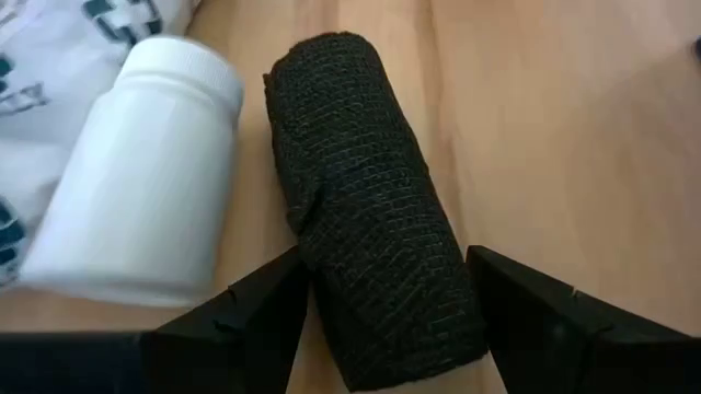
When shrinking the frame from the right edge only, which survives the crop longest, the white bottle at (137,175) or the black bandage roll?
=> the white bottle
In image terms, which way, left or right, should the gripper shift to go from the black bandage roll over to the white bottle at (137,175)?
=> left
